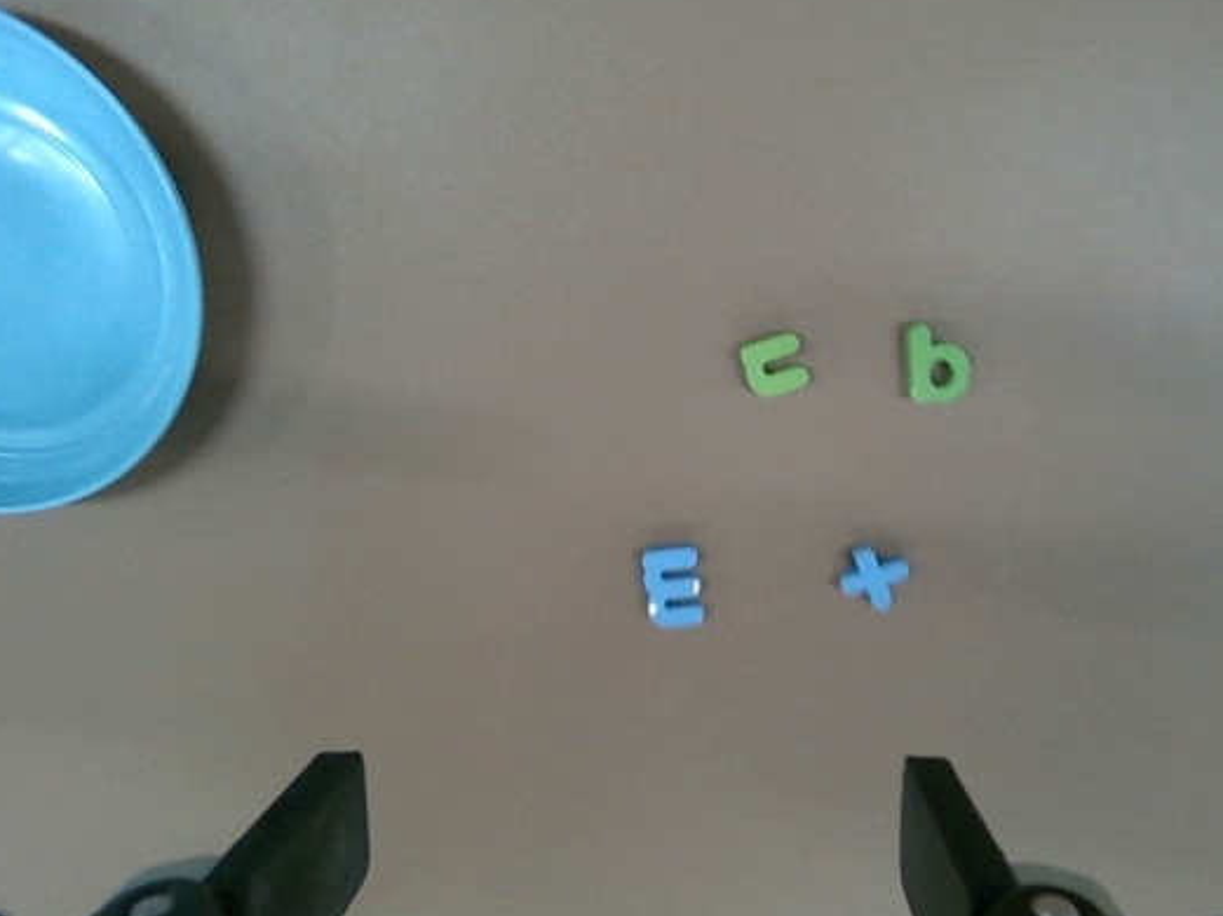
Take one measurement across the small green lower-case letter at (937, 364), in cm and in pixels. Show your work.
True size ≈ 2.6 cm
Edge pixels: (907, 364), (970, 364)
Size in the image = 970 − 907 = 63 px
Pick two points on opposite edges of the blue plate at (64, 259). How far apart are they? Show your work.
True size ≈ 17.2 cm
Edge pixels: (66, 55), (66, 501)
Size in the image = 501 − 55 = 446 px
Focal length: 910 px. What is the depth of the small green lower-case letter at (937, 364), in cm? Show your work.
Depth = focal length × true size / size in the image = 910 × 2.6 / 63 = 37.6 cm
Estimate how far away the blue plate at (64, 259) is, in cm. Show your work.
Depth = focal length × true size / size in the image = 910 × 17.2 / 446 = 35.1 cm
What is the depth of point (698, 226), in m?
0.36
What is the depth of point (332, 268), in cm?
36.8
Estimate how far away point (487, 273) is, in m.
0.37
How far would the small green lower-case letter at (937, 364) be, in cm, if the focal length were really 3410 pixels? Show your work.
Depth = focal length × true size / size in the image = 3410 × 2.6 / 63 = 140.7 cm
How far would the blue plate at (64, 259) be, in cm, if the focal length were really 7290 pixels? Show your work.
Depth = focal length × true size / size in the image = 7290 × 17.2 / 446 = 281.1 cm
